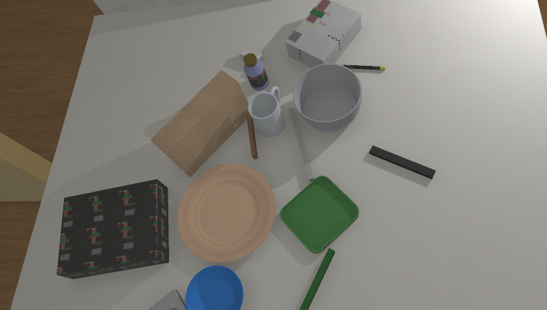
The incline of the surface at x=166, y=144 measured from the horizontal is 0°.
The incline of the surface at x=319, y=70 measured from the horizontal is 88°.
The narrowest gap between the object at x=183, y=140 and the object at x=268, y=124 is 2.5 centimetres.
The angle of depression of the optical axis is 63°.
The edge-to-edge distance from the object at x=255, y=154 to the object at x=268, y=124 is 0.9 centimetres.
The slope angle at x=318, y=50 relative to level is 0°.
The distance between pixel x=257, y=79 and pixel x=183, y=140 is 24.2 centimetres.
